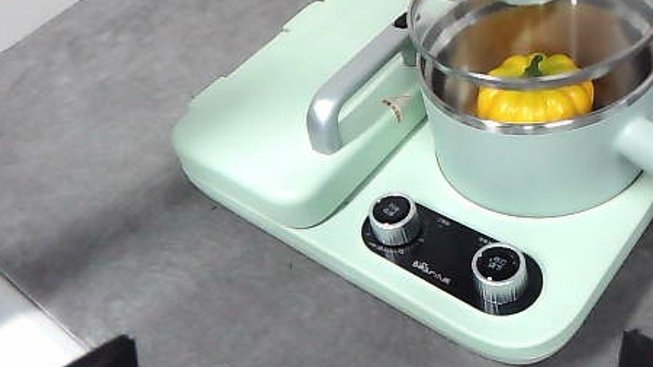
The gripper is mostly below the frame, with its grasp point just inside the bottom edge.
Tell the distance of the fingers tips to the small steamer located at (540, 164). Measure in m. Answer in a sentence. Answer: Right now, the small steamer located at (540, 164) is 0.299m from the gripper tips.
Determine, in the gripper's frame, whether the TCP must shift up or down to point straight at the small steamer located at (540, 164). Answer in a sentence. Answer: In the gripper's frame, pointing straight at the small steamer located at (540, 164) requires the gripper to move down.
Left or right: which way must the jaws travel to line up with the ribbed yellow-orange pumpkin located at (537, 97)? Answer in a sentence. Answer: Relative to the end effector, the ribbed yellow-orange pumpkin located at (537, 97) falls on the right.
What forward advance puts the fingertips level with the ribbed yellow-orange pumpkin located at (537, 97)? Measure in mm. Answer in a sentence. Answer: Only counting the approach direction, the ribbed yellow-orange pumpkin located at (537, 97) is forward of the fingertip plane by 294mm.
